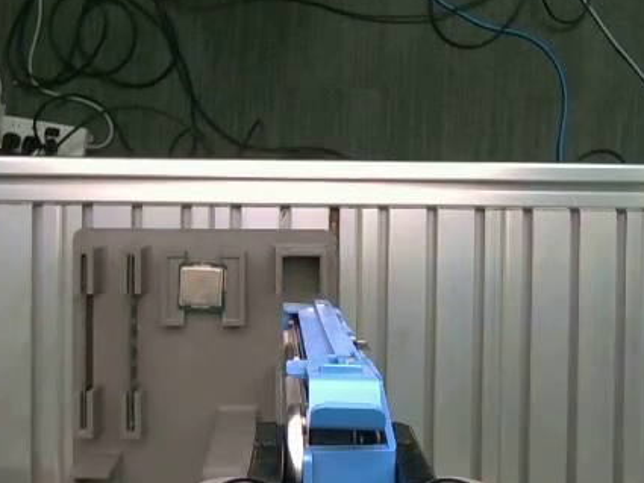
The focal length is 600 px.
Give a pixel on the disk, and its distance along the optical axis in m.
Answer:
[338, 429], 0.140 m

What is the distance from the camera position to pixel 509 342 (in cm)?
50.2

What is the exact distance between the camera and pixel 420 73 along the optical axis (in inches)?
52.62

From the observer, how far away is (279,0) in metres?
1.312

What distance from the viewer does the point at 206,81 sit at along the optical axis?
1.310 m

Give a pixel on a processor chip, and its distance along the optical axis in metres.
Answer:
[200, 286], 0.464 metres

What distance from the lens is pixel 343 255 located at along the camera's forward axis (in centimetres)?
49.1

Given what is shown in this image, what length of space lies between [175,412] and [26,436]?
124 mm

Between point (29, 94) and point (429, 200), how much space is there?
1129 millimetres

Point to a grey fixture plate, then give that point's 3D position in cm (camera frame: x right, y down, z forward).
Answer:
(141,347), at (-14.3, 8.4, 47.4)

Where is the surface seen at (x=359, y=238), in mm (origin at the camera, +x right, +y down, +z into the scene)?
(31, -3, 494)

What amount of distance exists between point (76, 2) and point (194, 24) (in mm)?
271

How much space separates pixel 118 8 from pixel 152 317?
105.7 centimetres

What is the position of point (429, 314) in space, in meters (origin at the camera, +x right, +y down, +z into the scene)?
(0.088, 0.060, 0.500)

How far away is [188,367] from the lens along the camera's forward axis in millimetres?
477

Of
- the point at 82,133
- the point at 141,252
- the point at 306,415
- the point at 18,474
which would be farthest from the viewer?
the point at 82,133

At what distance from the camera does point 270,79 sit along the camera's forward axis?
1.317 meters

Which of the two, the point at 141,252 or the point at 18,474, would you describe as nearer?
the point at 141,252

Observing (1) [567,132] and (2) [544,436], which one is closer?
(2) [544,436]

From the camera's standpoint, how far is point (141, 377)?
475mm
